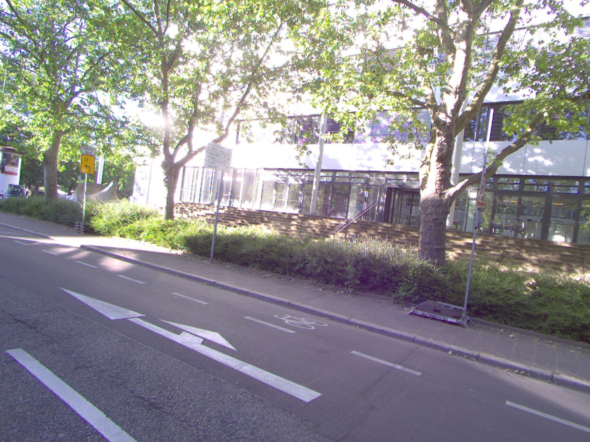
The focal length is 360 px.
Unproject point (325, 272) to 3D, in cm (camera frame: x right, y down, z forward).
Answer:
(79, 128, 936)

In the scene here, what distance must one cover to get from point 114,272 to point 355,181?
59.4ft

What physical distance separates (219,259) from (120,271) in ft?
10.4

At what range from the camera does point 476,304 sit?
7.26 meters

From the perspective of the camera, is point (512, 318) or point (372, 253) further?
point (372, 253)

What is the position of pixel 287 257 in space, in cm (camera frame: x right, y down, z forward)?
(-20, 101, 1043)

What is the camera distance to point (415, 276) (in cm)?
792

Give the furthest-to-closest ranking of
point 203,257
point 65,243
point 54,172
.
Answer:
point 54,172 > point 65,243 > point 203,257

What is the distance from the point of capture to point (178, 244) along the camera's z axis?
12.8 m

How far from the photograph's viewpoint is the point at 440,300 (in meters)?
7.77

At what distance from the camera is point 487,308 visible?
23.4 feet

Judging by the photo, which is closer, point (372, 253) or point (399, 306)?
point (399, 306)

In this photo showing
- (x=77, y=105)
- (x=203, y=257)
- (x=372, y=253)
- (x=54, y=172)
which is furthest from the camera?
(x=54, y=172)

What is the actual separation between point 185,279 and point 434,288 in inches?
233

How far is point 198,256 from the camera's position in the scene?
12.1 meters

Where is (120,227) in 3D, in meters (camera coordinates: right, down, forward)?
(-6.89, 0.25, 14.94)

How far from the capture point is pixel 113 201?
1900cm

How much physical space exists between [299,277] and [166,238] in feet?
19.0

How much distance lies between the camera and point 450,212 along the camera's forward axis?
331 inches

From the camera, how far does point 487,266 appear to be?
9.01m

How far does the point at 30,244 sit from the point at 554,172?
21635mm

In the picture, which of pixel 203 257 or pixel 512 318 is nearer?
pixel 512 318

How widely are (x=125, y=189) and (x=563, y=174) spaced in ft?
187
